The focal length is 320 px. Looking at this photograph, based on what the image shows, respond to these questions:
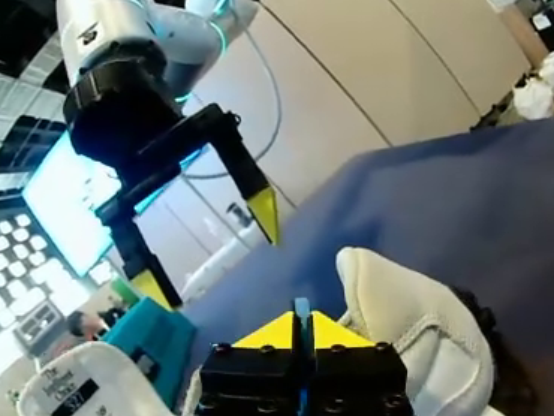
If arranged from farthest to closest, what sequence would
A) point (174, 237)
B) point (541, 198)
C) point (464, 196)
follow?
point (174, 237) > point (464, 196) > point (541, 198)

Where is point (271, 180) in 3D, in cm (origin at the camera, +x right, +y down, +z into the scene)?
(-3.8, -19.8, 226.8)

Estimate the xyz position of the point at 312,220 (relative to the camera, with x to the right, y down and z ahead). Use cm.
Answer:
(8.4, 3.1, 75.5)

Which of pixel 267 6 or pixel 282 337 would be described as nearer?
pixel 282 337

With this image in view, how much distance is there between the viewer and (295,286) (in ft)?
1.597

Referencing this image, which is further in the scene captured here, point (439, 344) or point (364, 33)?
point (364, 33)

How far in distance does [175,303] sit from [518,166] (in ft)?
1.128

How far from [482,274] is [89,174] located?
5.629ft

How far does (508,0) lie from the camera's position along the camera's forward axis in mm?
1669

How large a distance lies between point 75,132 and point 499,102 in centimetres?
288.6

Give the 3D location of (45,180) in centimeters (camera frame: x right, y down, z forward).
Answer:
(-129.6, -13.3, 141.6)

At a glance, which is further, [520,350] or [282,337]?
[520,350]

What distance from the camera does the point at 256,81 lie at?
2117 mm

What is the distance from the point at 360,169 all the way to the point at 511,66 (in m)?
2.441

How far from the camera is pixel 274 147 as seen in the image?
2209 mm

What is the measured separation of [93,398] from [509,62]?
3126mm

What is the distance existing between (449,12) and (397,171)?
234.7 centimetres

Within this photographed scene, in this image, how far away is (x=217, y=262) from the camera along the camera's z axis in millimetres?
1961

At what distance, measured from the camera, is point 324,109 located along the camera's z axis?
2137 mm

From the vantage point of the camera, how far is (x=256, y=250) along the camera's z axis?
95.8cm

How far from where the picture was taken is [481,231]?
0.242 m

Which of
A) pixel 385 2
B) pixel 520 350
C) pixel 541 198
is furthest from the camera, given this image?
pixel 385 2

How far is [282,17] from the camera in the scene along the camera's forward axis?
6.521 feet
